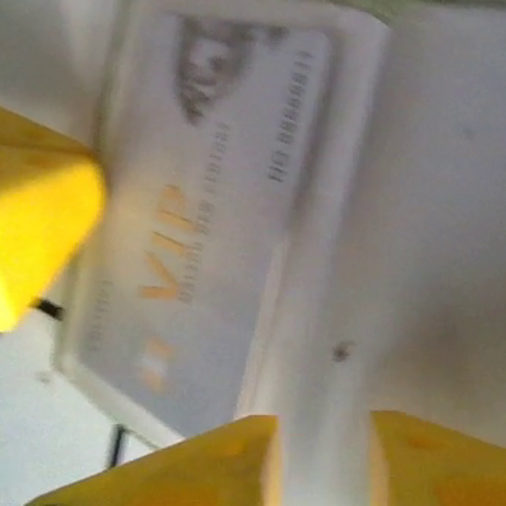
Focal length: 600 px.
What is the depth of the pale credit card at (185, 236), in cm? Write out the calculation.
True size ≈ 8.5 cm
Endpoints: (145, 408), (237, 21)
Apparent size = √((237 - 145)² + (408 - 21)²) = 398 px
Depth = focal length · true size / apparent size = 600 · 8.5 / 398 = 12.8 cm
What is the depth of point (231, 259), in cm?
12.0
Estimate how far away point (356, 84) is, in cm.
10.7
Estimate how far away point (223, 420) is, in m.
0.119
